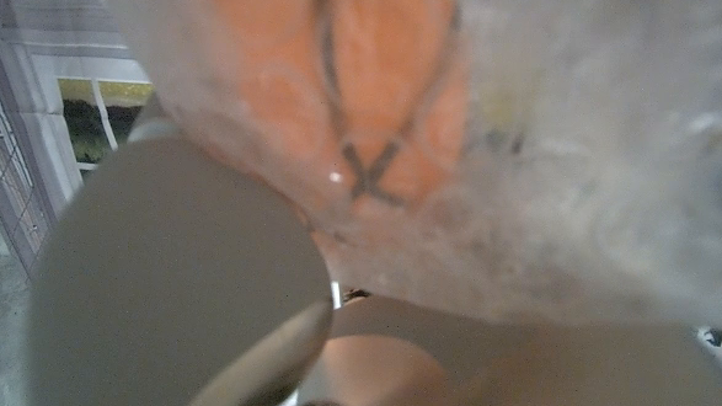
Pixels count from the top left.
- What depth would a depth sensor at the camera report for the point at [64, 80]? Answer in inches. A rough figure will do. Answer in a sentence.
- The image puts the point at [64, 80] at a depth of 18 inches.
- Tell me the distance from the camera to the point at [58, 128]. Answer in inches. A rough figure will do. Answer in a sentence.
- Seen from the camera, the point at [58, 128] lies at a depth of 19 inches.
- In three-dimensional space, how far apart are the point at [64, 80] and the point at [103, 17]? Answer in inches. A rough figure will do. Answer in a sentence.
- A string stretched from the point at [64, 80] to the point at [103, 17] would measure 5 inches.
- What distance is the point at [121, 132] from the camera at? Answer in inches. A rough figure will do. Tell me briefly.
- The depth of the point at [121, 132] is 18 inches.
- Straight-line distance, the point at [112, 111] to the point at [58, 128]? Answer in inches. A rough figure will do. Answer in a sentence.
- The 3D distance between the point at [112, 111] and the point at [58, 128] comes to 5 inches.
- Looking at this photo, what's the depth of the point at [112, 111]? Answer in inches. A rough figure will do. Answer in a sentence.
- Measured from the camera, the point at [112, 111] is 18 inches away.
